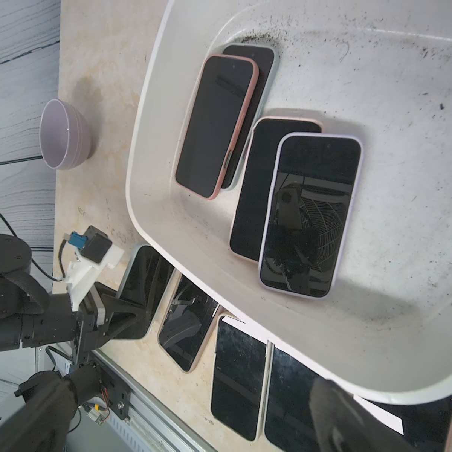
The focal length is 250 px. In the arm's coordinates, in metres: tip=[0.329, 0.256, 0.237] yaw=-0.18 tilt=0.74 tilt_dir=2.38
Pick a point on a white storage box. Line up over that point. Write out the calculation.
White storage box: at (434, 79)
Going straight down, the gripper lands at: (318, 276)
Offset right in the image ≈ 0.077 m
Offset up in the image ≈ 0.160 m
Image right, in the arm's axes = (cos(yaw), sin(yaw)) = (cos(-0.18), sin(-0.18)) = (0.984, -0.179)
Image up, in the arm's axes = (-sin(yaw), cos(yaw)) = (0.179, 0.984)
Move = offset right × image right + offset up × image up = 0.077 × (0.984, -0.179) + 0.160 × (0.179, 0.984) = (0.104, 0.144) m
Goal = tip + move = (0.329, 0.256) + (0.104, 0.144) = (0.433, 0.400) m
Length of the move = √(0.104² + 0.144²) = 0.178 m
Already lined up (within 0.02 m)? 0.178 ≥ 0.02, so no
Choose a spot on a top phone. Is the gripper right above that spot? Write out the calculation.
Top phone: at (228, 79)
Going straight down, the gripper lands at: (318, 276)
Offset right in the image ≈ -0.100 m
Offset up in the image ≈ 0.202 m
Image right, in the arm's axes = (cos(yaw), sin(yaw)) = (cos(-0.18), sin(-0.18)) = (0.984, -0.179)
Image up, in the arm's axes = (-sin(yaw), cos(yaw)) = (0.179, 0.984)
Move = offset right × image right + offset up × image up = -0.100 × (0.984, -0.179) + 0.202 × (0.179, 0.984) = (-0.062, 0.217) m
Goal = tip + move = (0.329, 0.256) + (-0.062, 0.217) = (0.267, 0.473) m
Length of the move = √((-0.062)² + 0.217²) = 0.226 m
Lined up (within 0.02 m)? 0.226 ≥ 0.02, so no
